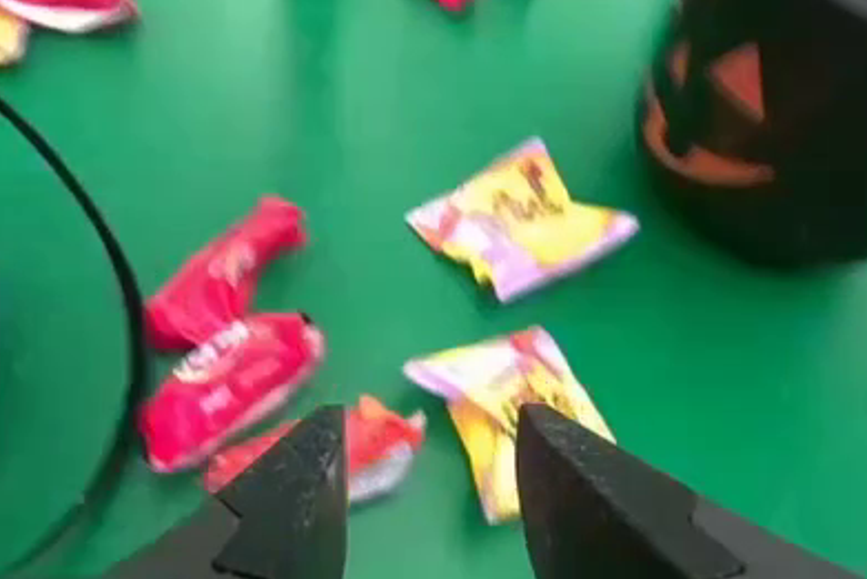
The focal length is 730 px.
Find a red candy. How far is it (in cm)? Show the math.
Pixel: (202, 298)
Edge pixels: (199, 250), (249, 300)
Size in the image = sqrt((249 - 199)**2 + (300 - 250)**2) = 71 px
Actual size ~ 2.9 cm
Depth = focal length * actual size / size in the image = 730 * 2.9 / 71 = 29.8 cm
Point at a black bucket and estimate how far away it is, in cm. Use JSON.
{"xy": [863, 76], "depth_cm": 24.8}
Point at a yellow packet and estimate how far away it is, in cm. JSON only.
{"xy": [508, 225], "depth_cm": 32.0}
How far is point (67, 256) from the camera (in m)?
0.30
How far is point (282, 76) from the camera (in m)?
0.39
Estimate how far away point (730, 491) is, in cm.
28.0
